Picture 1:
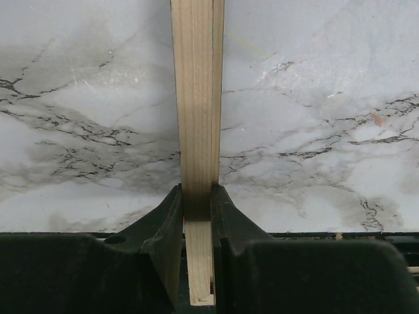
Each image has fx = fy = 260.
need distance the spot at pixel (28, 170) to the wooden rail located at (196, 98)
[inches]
4.3
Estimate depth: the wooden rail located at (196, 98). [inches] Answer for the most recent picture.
4.2
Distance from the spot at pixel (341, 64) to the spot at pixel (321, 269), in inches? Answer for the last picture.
4.6
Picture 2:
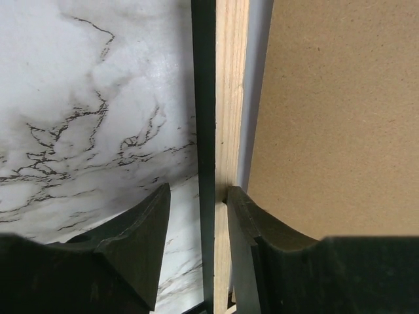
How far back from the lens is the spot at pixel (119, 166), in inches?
5.1
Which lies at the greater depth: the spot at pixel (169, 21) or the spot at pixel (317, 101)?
spot at pixel (317, 101)
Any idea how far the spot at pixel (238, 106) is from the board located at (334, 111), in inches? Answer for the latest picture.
2.9
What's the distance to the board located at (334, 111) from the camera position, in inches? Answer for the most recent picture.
6.3
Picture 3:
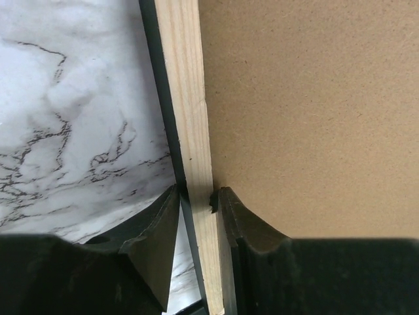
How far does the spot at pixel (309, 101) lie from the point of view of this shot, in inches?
6.1
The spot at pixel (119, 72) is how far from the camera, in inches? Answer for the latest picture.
4.1
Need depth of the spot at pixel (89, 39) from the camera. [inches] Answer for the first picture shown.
4.3
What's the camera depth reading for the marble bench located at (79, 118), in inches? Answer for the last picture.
4.2
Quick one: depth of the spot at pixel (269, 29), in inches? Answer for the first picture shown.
4.4
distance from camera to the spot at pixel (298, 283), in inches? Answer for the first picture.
1.2
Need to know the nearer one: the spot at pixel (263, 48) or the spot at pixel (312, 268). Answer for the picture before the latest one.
spot at pixel (312, 268)
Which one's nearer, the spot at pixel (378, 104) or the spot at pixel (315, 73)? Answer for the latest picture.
spot at pixel (315, 73)
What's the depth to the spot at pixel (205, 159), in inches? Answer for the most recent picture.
5.5
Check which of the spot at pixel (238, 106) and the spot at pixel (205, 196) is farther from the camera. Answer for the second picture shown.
spot at pixel (205, 196)
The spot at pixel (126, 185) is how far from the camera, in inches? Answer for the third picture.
5.4
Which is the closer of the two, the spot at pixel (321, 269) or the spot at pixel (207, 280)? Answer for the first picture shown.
spot at pixel (321, 269)
